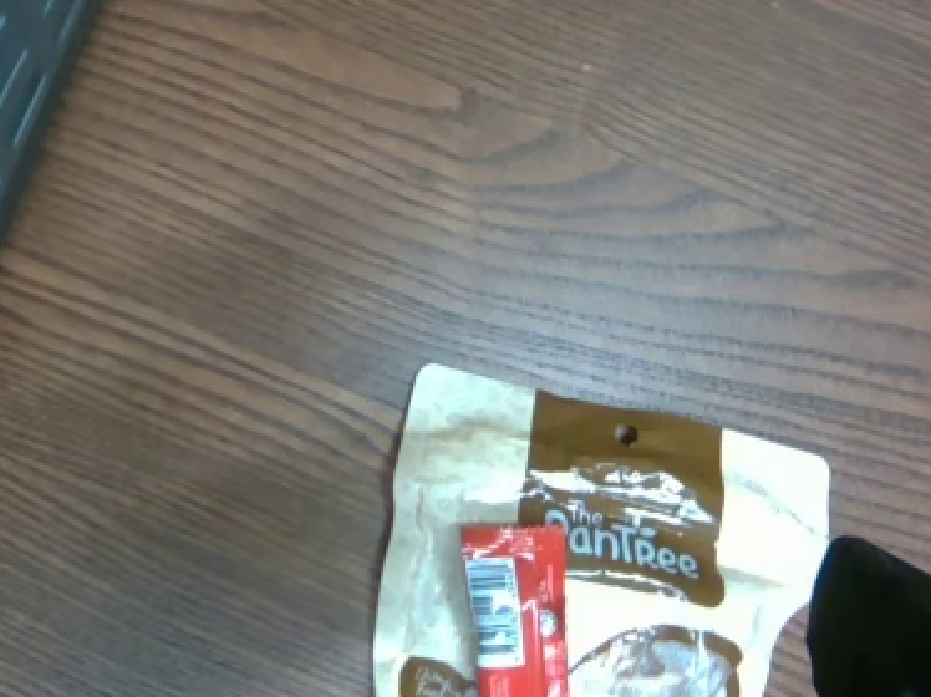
On which side, left or right, of the fingers is the red stick pack at [511, 553]? Hmm, right.
L/R offset to the snack bag at [683, 504] from the tips, in mm? Best guess: 108 mm right.
How far ahead of the fingertips is the snack bag at [683, 504], measured along the gripper's pointing direction, in mm? The snack bag at [683, 504]: 147 mm.
